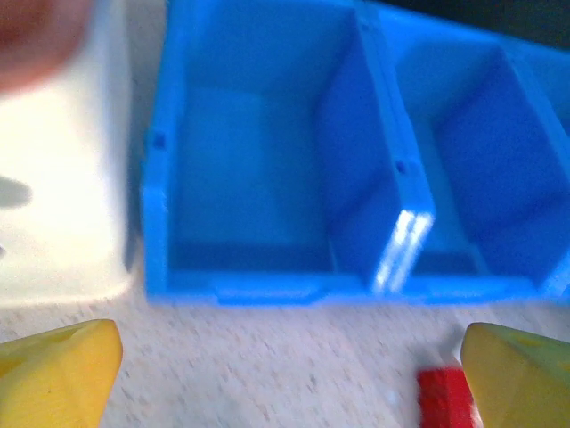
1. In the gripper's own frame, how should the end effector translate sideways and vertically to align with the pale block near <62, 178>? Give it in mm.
Shift 78 mm left and 30 mm up.
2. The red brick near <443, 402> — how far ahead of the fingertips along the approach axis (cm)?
Around 9.0 cm to go.
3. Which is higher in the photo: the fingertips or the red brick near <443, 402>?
The fingertips are higher in the photo.
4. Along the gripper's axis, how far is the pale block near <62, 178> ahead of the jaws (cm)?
4.1 cm ahead.
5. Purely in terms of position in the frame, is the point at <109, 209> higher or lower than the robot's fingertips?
In the frame, the point at <109, 209> appears higher than the robot's fingertips.
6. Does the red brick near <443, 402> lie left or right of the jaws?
Right for the red brick near <443, 402>.
